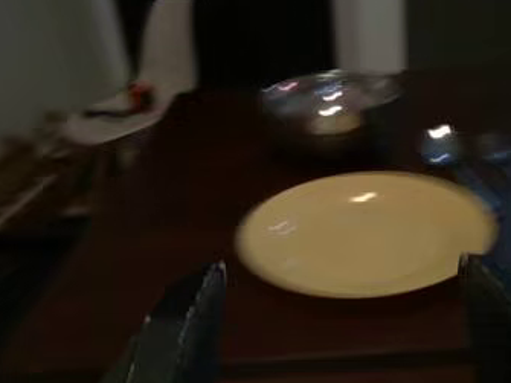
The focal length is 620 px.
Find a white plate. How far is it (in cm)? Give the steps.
Position in the image: (353, 235)
Edge pixels: (237, 234), (494, 234)
Apparent size = 494 - 237 = 257 px
True size: about 20.7 cm
Depth = focal length * true size / apparent size = 620 * 20.7 / 257 = 49.9 cm
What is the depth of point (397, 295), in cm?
43.9
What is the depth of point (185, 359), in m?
0.08
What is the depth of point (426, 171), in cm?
63.2
